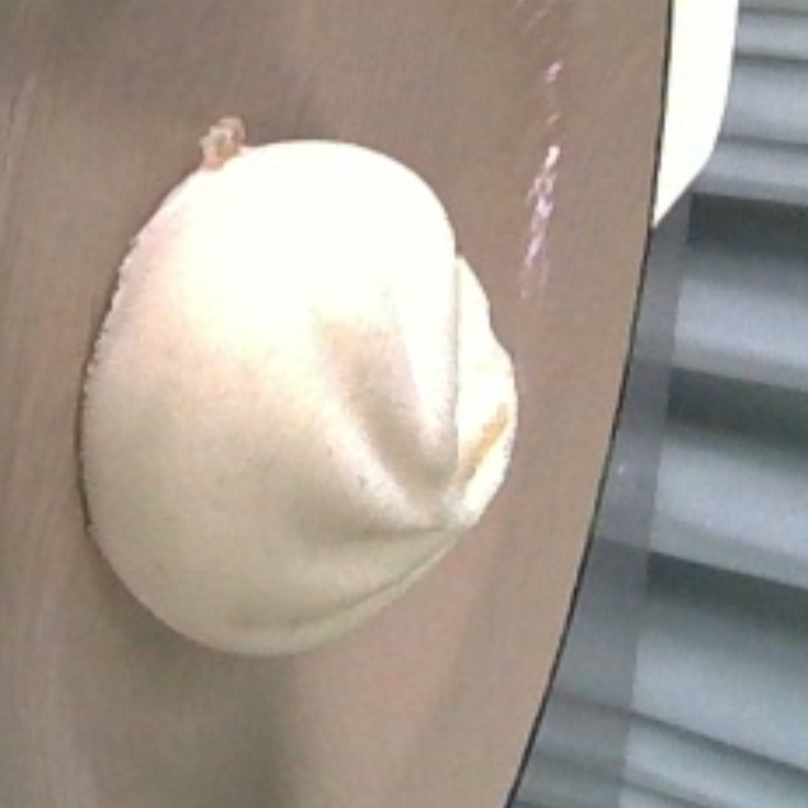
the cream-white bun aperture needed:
0.047 m
